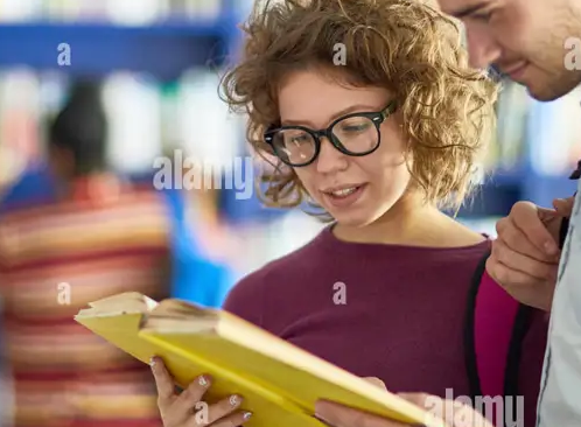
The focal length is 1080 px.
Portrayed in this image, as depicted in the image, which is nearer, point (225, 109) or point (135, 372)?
point (135, 372)

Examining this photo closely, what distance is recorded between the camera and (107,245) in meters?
2.26

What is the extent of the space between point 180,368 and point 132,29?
259cm

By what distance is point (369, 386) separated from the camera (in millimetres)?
926

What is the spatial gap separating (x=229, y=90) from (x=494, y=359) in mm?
578

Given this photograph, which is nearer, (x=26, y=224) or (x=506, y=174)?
(x=26, y=224)

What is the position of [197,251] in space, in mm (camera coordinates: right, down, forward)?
(-198, 81, 2298)

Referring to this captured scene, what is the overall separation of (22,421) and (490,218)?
74.8 inches

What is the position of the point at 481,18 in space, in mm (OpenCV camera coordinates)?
(191, -197, 1108)

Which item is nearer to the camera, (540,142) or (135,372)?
(135,372)

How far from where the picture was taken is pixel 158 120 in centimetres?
353

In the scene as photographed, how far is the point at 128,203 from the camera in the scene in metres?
2.28

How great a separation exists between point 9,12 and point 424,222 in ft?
7.82

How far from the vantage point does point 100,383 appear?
2.22m

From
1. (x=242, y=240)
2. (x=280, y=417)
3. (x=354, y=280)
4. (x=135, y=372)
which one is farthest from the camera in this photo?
(x=242, y=240)

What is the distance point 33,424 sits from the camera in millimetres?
2337

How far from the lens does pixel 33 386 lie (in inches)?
92.9

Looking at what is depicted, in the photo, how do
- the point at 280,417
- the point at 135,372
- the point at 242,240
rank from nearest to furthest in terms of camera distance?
the point at 280,417
the point at 135,372
the point at 242,240

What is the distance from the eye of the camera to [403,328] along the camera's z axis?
1.32m

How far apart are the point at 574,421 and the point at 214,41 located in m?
2.77

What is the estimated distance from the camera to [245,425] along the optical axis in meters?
1.32

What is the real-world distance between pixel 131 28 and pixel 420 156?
225 centimetres

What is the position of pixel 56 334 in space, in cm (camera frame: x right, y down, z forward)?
(-51, 26, 233)
